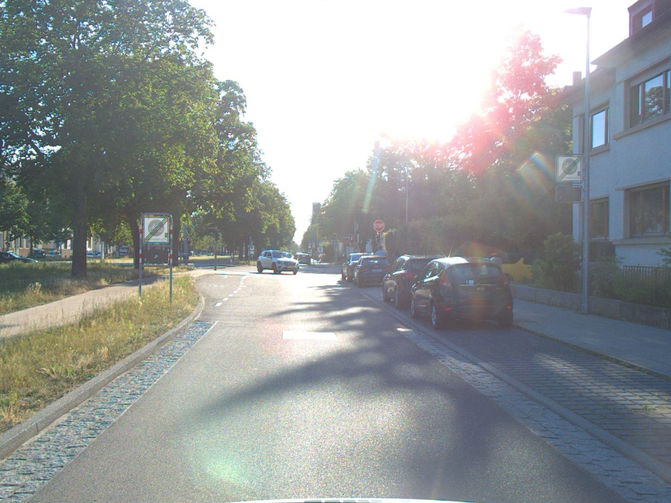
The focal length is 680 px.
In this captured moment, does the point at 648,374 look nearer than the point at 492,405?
No

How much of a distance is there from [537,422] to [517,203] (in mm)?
23691

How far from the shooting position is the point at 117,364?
8740mm

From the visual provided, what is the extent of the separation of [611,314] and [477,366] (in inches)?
279

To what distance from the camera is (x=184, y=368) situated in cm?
908

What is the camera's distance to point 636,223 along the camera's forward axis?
19.8 meters

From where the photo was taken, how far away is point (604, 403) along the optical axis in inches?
288

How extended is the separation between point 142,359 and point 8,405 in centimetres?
295

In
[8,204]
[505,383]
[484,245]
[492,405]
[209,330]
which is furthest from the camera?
[8,204]

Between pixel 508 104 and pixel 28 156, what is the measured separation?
73.7ft

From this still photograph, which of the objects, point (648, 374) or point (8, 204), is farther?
point (8, 204)

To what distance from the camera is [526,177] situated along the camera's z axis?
28858 mm

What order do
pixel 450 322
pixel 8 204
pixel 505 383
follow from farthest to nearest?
pixel 8 204, pixel 450 322, pixel 505 383

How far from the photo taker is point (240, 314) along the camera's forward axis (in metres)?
17.1

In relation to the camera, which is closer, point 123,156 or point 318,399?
point 318,399

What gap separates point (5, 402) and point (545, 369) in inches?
268

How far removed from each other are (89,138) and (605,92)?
16.7m

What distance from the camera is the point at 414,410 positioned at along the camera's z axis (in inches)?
270

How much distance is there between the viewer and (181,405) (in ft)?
23.0

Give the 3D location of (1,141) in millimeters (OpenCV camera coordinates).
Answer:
(-12701, -3978, 25496)

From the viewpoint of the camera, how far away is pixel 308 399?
734cm

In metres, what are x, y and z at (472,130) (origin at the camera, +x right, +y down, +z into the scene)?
(7.02, -5.91, 34.96)

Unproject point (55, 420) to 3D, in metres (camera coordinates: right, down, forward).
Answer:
(-2.54, 1.46, 6.10)
